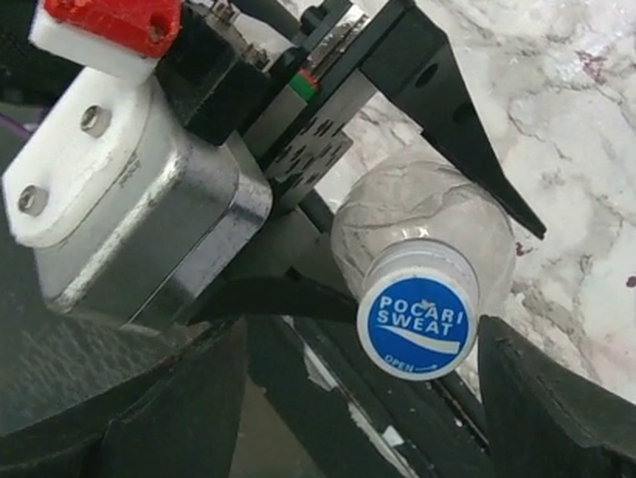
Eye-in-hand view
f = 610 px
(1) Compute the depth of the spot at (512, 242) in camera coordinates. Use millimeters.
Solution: 202
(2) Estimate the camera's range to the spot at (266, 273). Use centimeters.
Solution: 18.9
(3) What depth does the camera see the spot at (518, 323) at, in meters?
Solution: 0.425
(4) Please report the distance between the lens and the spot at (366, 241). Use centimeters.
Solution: 19.2
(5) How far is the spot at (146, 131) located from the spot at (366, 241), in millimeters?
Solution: 98
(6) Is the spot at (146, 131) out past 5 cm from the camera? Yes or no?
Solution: yes
